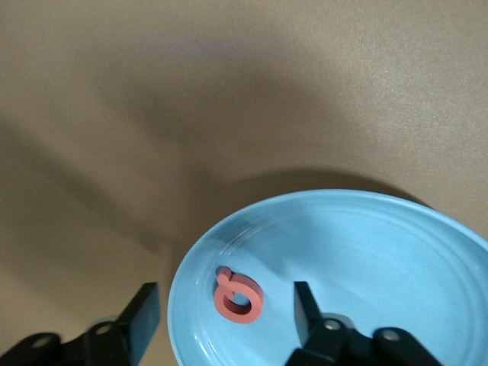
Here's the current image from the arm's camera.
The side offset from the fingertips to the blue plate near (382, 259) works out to 85 mm right.
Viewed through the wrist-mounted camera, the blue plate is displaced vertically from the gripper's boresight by 19 mm up.
